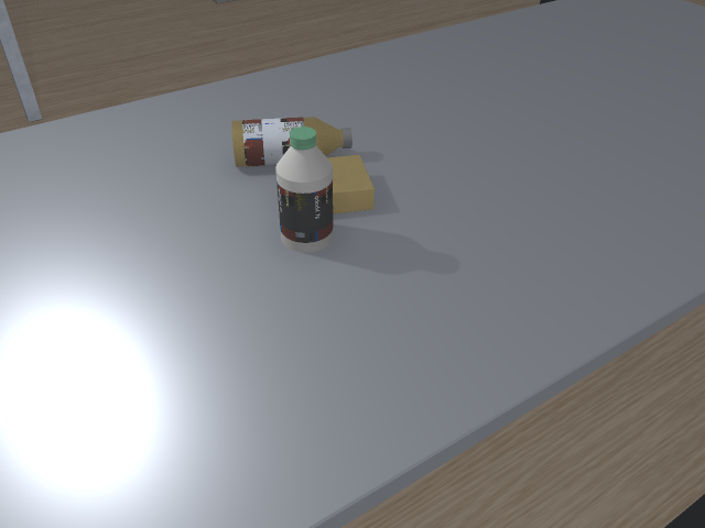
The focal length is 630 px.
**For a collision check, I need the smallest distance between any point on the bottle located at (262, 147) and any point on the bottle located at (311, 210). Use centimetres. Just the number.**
12

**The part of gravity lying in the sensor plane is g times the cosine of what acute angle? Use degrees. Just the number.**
40

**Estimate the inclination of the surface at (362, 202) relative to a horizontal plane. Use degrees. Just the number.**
90

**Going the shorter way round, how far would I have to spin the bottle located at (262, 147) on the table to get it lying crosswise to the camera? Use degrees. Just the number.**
7

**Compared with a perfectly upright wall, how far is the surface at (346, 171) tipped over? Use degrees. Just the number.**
90

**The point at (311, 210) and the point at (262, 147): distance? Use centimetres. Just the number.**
20

